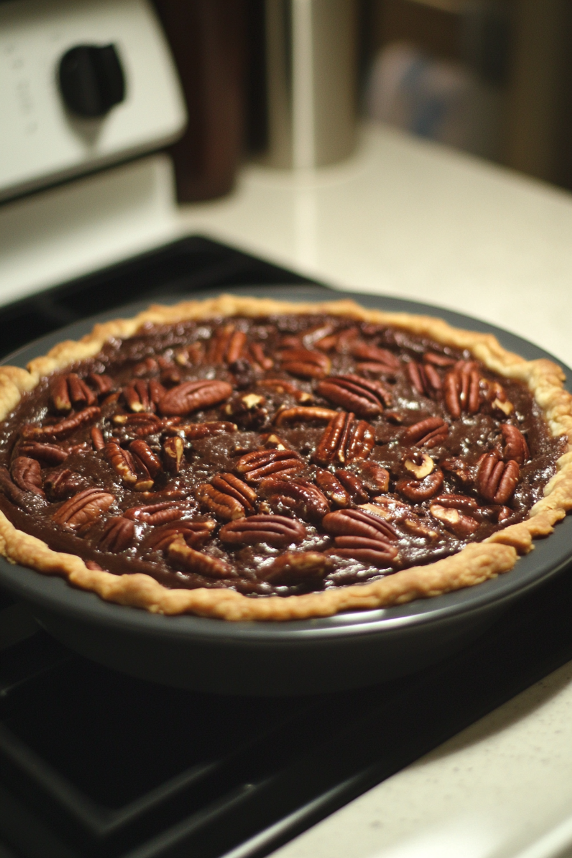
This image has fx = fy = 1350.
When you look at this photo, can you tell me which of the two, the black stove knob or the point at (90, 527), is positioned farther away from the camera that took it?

The black stove knob.

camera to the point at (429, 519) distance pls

55.8 cm.

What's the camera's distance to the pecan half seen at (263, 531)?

54.5 cm.

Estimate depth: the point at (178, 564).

53.5 cm.

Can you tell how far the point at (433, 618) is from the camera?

49.7 cm.

